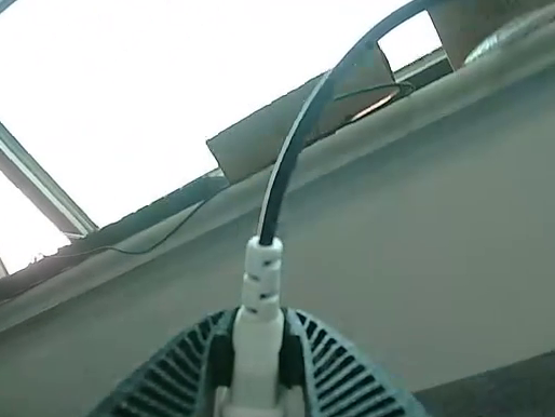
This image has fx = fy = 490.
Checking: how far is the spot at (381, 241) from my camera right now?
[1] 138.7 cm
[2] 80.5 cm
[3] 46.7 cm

3

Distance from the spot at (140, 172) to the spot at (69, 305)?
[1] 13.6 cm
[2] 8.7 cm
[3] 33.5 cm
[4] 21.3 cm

3

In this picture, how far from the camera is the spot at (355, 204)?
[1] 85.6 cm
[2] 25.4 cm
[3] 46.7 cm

3

